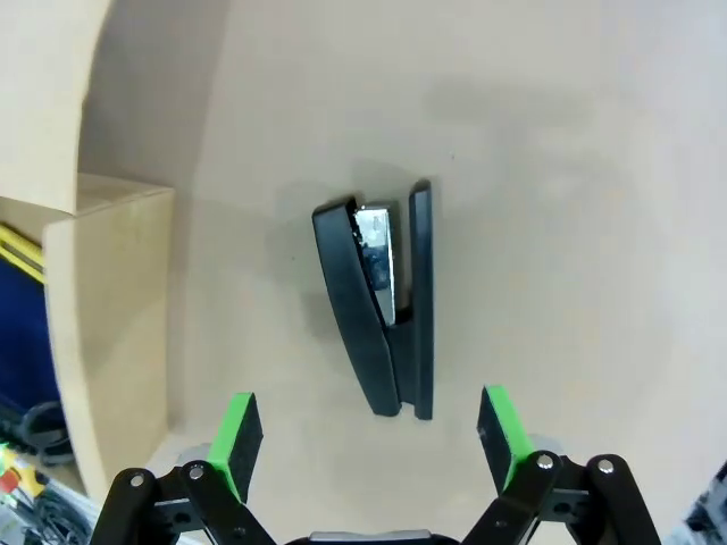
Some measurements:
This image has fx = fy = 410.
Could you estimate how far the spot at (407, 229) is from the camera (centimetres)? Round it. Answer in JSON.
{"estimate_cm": 21}
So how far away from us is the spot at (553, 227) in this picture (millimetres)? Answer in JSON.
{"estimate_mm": 200}
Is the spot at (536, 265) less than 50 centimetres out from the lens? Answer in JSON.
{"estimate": true}
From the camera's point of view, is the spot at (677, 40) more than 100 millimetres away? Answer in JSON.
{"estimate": true}
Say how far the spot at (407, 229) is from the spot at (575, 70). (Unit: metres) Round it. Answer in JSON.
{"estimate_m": 0.12}
